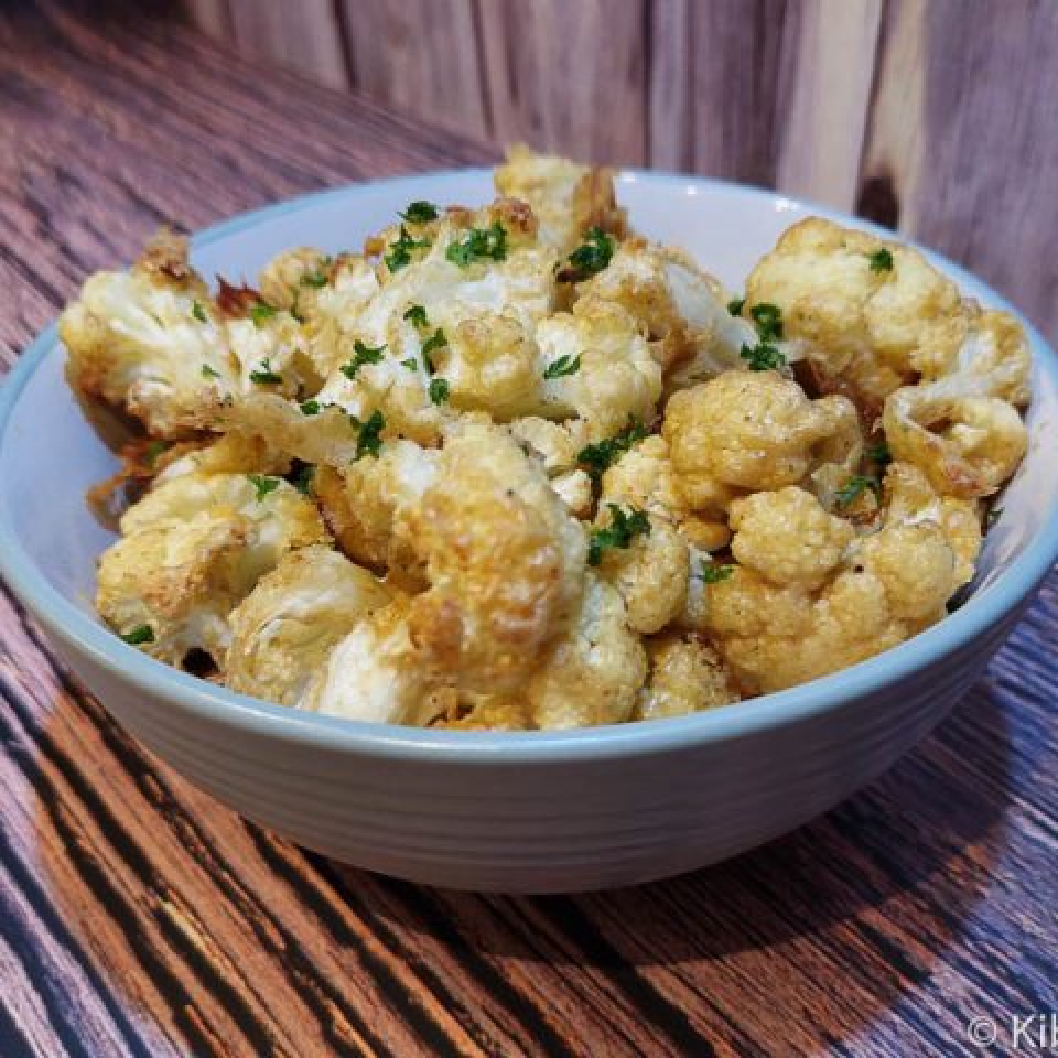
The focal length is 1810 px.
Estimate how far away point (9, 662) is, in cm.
36.1
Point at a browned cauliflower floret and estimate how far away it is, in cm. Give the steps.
Pixel: (492, 563)
Edges: (490, 426), (492, 691)
Apparent span = √((492 - 490)² + (691 - 426)²) = 265 px
True span ≈ 3.9 cm
Depth = focal length × true span / apparent span = 1810 × 3.9 / 265 = 26.6 cm
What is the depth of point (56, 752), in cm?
33.9
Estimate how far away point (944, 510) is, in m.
0.307
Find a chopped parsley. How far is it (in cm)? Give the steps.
Pixel: (609, 448)
Edges: (585, 468), (642, 426)
Apparent span = √((642 - 585)² + (468 - 426)²) = 71 px
True span ≈ 1.2 cm
Depth = focal length × true span / apparent span = 1810 × 1.2 / 71 = 30.6 cm
